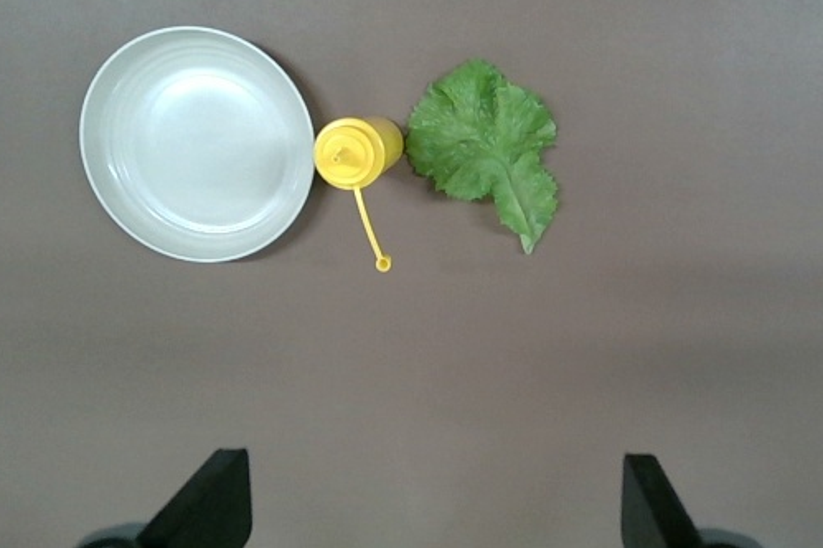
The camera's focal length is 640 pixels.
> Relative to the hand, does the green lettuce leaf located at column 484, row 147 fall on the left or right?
right
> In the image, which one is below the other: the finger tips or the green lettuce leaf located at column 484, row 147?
The finger tips.
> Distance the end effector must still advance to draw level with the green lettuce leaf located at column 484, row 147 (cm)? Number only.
40.2
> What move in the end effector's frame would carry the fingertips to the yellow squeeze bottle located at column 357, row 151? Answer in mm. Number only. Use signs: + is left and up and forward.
(69, 85, 262)
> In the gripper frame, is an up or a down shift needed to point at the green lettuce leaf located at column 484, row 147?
up
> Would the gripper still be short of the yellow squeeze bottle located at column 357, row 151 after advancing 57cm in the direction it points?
No.
